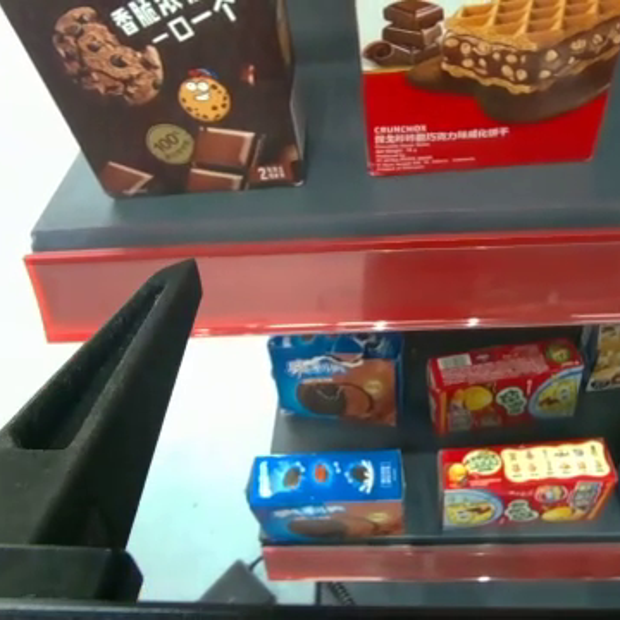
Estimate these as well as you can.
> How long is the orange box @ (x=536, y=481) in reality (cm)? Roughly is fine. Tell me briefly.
It measures roughly 14 centimetres.
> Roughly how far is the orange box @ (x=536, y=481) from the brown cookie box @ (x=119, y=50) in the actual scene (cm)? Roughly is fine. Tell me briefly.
Estimated: 42 centimetres.
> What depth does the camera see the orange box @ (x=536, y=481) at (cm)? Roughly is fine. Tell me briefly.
Roughly 46 centimetres from the viewpoint.
